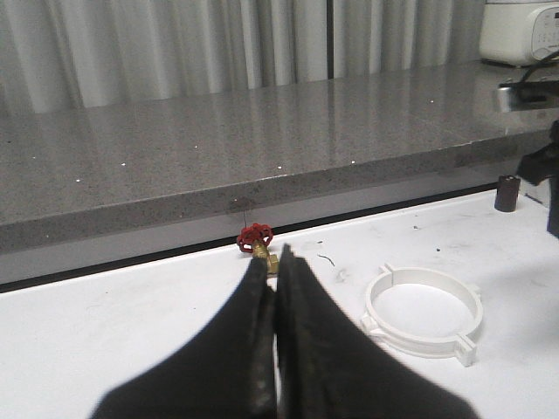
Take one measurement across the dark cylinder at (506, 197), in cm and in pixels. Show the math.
Actual size ~ 5.8 cm
Endpoints: (504, 211), (510, 175)
Size in the image = sqrt((510 - 504)**2 + (211 - 175)**2) = 36 px
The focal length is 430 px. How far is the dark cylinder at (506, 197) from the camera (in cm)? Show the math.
Depth = focal length * actual size / size in the image = 430 * 5.8 / 36 = 69.3 cm
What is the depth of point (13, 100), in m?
1.07
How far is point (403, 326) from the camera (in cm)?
46.2
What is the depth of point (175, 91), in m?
1.21
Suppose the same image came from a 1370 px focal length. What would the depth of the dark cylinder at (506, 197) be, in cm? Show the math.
Depth = focal length * actual size / size in the image = 1370 * 5.8 / 36 = 220.7 cm
